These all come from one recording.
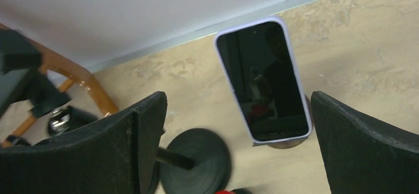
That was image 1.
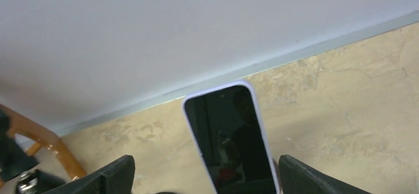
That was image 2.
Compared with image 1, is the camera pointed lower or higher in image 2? Higher.
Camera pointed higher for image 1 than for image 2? No.
